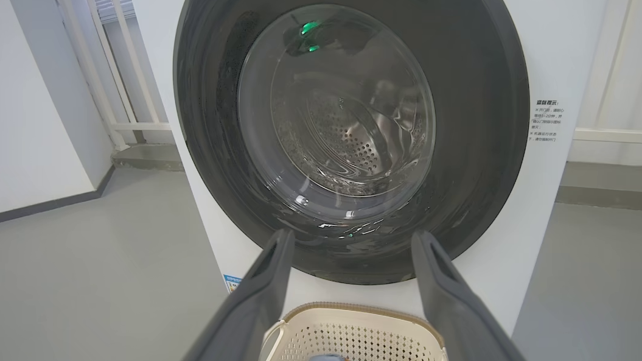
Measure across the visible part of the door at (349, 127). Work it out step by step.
Real span ≈ 45.0 cm
Edge pixels: (182, 127), (527, 127)
Span in pixels = 527 − 182 = 345 px
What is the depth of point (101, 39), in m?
1.304
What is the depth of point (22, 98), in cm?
109.1
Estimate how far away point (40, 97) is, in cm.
110.5
